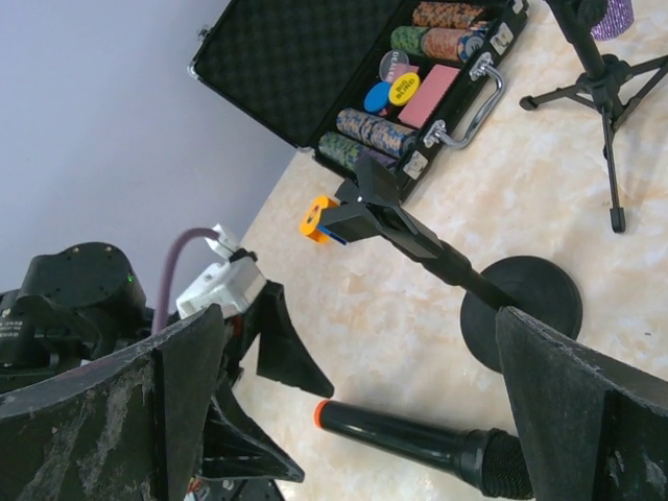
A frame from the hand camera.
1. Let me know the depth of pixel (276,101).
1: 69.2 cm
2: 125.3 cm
1: 69.2 cm
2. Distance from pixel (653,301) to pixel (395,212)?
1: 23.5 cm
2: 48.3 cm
1: 23.5 cm
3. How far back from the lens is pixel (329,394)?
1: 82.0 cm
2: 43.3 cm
2: 43.3 cm
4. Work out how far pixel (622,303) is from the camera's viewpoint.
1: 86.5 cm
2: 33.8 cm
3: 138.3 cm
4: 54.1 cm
2: 33.8 cm
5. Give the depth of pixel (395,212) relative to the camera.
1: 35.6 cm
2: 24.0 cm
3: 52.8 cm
2: 24.0 cm
